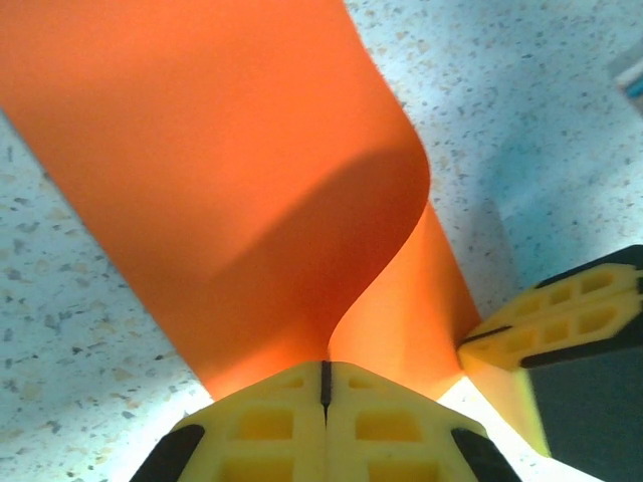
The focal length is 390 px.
Of the pair the spot at (433, 160) and the spot at (73, 39), the one farther out is the spot at (433, 160).
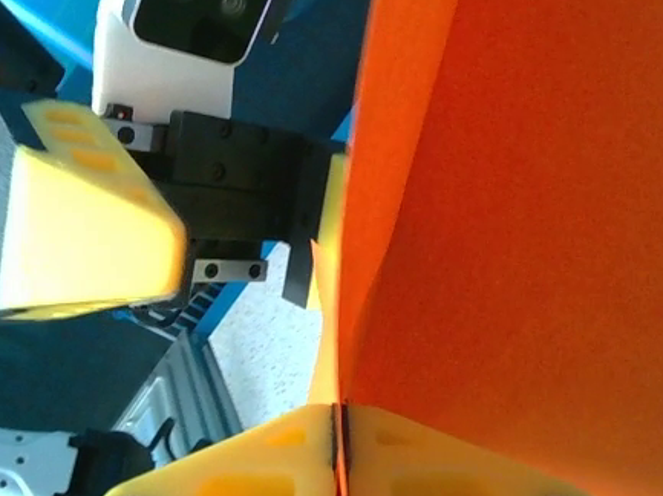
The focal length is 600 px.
Of the pair the spot at (195, 236) and the spot at (37, 241), the one farther out is the spot at (195, 236).
